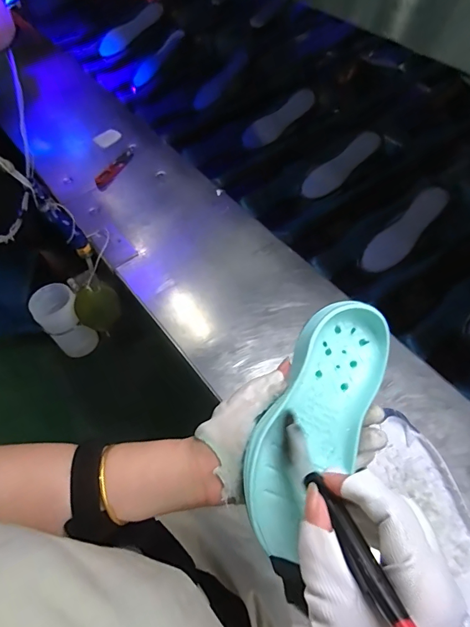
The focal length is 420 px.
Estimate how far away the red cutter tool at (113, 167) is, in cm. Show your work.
Opposite edges: (96, 185), (135, 148)
Physical size parallel to the image plane ≈ 9.9 cm
Size in pixels = sqrt((135 - 96)^2 + (185 - 148)^2) = 54 px
Distance from the camera = focal length * physical size / size in pixels = 420 * 9.9 / 54 = 77.0 cm
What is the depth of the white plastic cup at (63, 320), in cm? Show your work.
Opposite edges: (43, 286), (84, 356)
Physical size parallel to the image plane ≈ 13.9 cm
Size in pixels = sqrt((84 - 43)^2 + (356 - 286)^2) = 81 px
Distance from the camera = focal length * physical size / size in pixels = 420 * 13.9 / 81 = 72.1 cm
